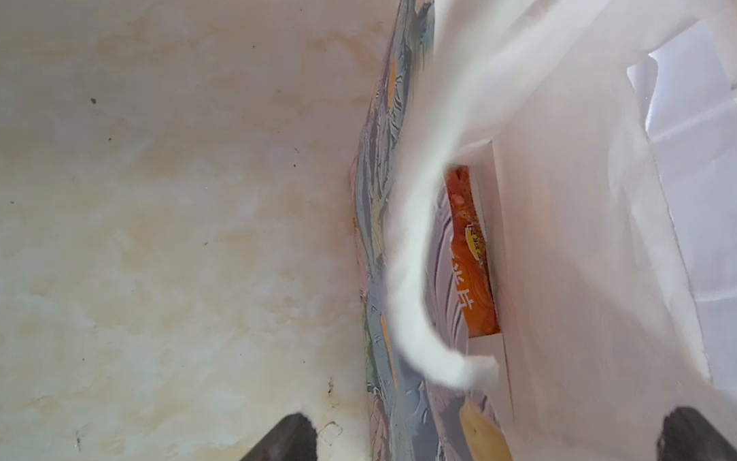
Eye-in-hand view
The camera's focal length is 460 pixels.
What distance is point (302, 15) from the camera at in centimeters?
about 41.3 centimetres

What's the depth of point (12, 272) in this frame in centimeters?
about 34.8 centimetres

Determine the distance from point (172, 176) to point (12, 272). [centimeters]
about 9.8 centimetres

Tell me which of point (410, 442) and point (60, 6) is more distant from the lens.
point (60, 6)

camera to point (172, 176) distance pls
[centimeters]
about 37.1 centimetres

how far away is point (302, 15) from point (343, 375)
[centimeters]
about 28.3 centimetres

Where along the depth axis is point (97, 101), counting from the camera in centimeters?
about 37.7 centimetres

